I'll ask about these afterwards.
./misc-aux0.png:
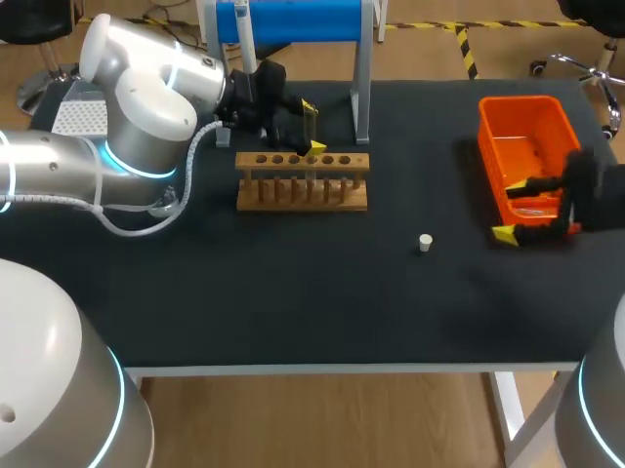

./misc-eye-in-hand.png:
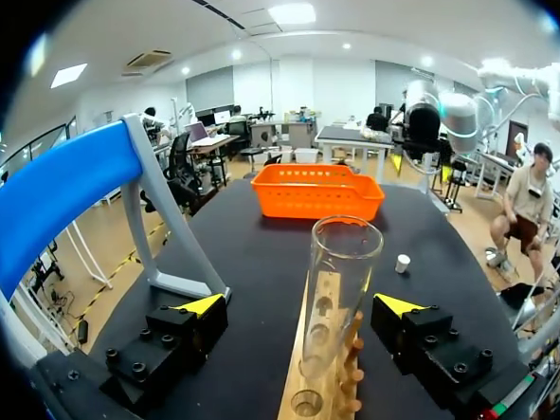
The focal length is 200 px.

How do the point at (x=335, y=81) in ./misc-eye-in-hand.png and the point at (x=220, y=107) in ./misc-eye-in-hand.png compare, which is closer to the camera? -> point at (x=335, y=81) in ./misc-eye-in-hand.png
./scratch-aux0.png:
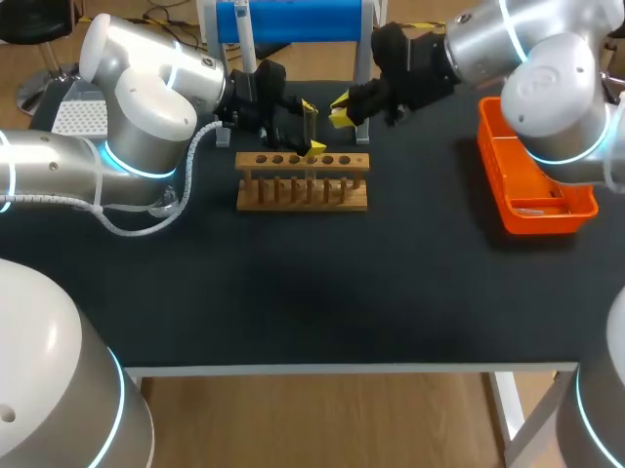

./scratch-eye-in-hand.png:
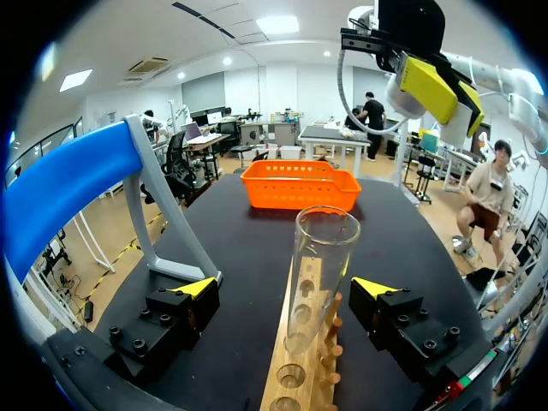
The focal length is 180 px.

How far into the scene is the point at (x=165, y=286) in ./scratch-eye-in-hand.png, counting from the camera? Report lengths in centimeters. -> 25.3
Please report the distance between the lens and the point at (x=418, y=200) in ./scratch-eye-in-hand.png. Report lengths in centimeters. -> 187.2
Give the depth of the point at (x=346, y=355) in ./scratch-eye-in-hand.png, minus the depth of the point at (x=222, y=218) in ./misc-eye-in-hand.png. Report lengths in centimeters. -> -31.9
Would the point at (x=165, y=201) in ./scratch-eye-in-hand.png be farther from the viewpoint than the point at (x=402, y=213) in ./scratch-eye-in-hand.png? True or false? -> False
